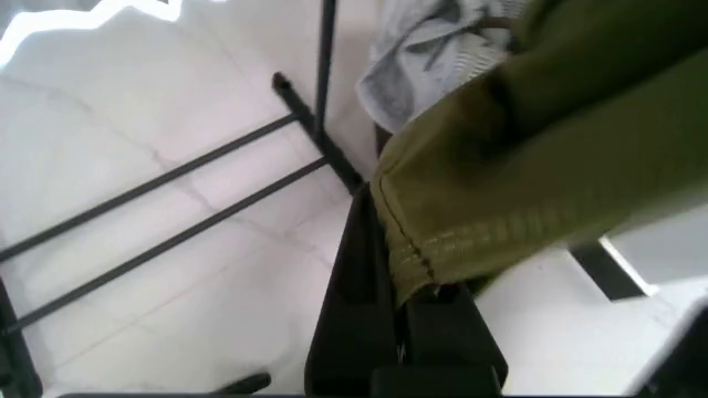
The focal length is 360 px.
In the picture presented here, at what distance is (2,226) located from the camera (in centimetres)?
70.9

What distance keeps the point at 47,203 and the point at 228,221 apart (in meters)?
0.374

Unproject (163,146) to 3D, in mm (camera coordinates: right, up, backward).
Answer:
(-440, 121, -824)

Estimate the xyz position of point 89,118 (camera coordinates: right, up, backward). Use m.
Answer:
(-0.618, 0.187, -0.828)

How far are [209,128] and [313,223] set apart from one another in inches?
13.70

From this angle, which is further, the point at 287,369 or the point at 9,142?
the point at 9,142

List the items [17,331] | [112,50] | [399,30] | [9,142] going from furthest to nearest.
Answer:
[112,50], [9,142], [17,331], [399,30]

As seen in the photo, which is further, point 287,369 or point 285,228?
point 285,228

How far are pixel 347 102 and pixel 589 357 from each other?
81.2cm

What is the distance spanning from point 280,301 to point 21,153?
0.659m

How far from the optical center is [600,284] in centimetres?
82.4

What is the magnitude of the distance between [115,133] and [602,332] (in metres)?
1.191

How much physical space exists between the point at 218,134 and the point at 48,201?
37.4 cm

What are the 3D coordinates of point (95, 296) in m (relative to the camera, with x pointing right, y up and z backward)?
(-0.495, -0.190, -0.680)

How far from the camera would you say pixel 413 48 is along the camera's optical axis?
42.6 cm

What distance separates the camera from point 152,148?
818 millimetres

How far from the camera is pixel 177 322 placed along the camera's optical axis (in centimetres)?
68.1

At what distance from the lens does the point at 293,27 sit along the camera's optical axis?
102.9 cm

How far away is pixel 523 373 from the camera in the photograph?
0.728m

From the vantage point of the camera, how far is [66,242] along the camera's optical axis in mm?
711

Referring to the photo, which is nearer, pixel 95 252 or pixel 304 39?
pixel 95 252

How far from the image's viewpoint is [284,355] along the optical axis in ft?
2.229

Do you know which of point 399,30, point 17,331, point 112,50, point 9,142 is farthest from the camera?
point 112,50
